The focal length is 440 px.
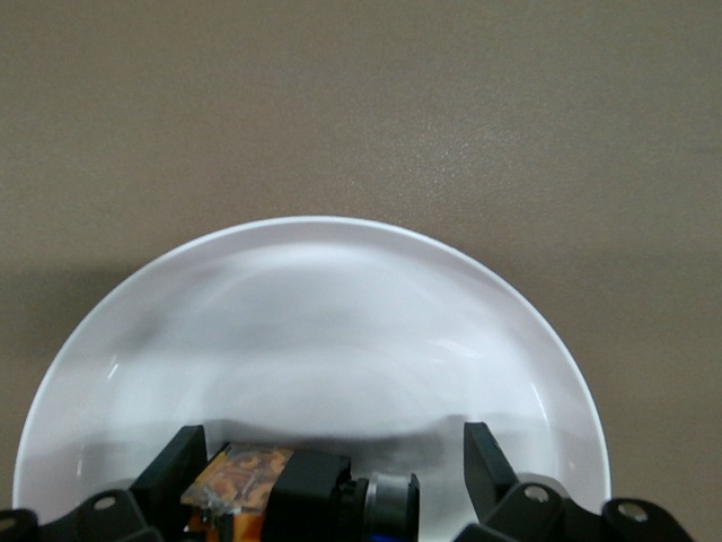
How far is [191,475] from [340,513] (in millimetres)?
50

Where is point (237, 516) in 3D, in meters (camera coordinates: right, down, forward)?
(-0.034, 0.065, 0.115)

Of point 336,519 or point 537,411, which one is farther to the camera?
point 537,411

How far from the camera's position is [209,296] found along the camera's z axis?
142 millimetres

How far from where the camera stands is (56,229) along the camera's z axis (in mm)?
144

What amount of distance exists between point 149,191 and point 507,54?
0.417ft

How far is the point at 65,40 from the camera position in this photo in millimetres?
139

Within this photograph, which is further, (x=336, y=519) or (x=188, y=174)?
(x=188, y=174)

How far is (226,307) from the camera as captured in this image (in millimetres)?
143

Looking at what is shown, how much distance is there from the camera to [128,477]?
147 millimetres

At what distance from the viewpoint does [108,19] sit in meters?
0.139

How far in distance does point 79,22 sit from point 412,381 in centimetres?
15.9

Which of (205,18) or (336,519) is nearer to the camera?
(336,519)

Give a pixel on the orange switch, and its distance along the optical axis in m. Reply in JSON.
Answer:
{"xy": [296, 492], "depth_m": 0.118}

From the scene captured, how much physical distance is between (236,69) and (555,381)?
5.68 inches

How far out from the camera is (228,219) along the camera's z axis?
146mm

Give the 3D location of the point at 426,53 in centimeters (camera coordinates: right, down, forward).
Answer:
(2.1, -7.2, 14.3)

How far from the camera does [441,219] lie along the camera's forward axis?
148mm
